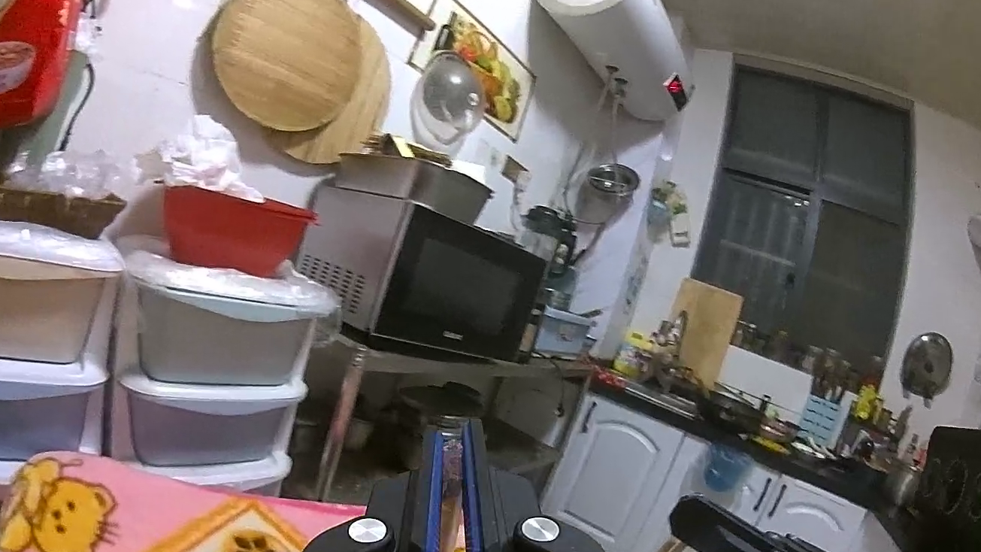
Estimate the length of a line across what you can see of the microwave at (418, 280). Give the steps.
Actual span ≈ 26.2 cm
Opposite edges: (406, 343), (432, 209)
Span in pixels = √((432 − 406)² + (343 − 209)²) = 136 px
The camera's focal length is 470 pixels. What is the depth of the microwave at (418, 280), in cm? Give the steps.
Distance from the camera = focal length × actual span ÷ span in pixels = 470 × 26.2 ÷ 136 = 90.5 cm
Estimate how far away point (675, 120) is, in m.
2.000
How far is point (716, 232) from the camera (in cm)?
212.6
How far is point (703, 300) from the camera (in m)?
1.955
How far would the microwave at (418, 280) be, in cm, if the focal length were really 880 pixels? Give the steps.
Distance from the camera = focal length × actual span ÷ span in pixels = 880 × 26.2 ÷ 136 = 169.5 cm
